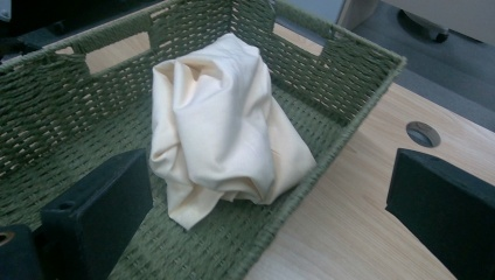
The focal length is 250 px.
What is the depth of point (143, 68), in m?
0.325
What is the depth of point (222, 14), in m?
0.379
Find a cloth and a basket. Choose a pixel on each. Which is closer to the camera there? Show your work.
Cloth: pixel (231, 154), depth ≈ 23.4 cm
Basket: pixel (76, 113), depth ≈ 29.1 cm
Compare the depths: 23.4 < 29.1
Answer: cloth
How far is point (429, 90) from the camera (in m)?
1.372
